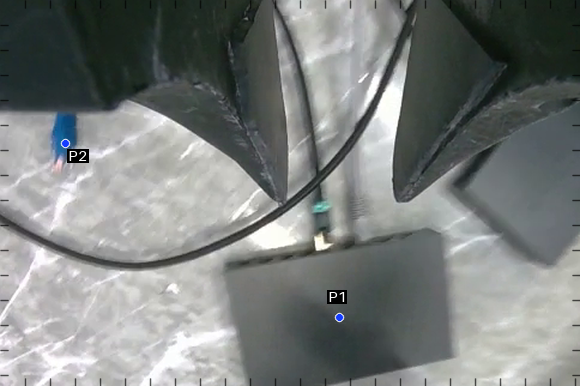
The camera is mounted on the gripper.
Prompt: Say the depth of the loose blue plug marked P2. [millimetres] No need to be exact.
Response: roughly 295 millimeters

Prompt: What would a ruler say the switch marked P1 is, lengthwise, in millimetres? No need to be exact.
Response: roughly 158 millimeters

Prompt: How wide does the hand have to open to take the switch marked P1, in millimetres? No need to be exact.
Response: roughly 100 millimeters

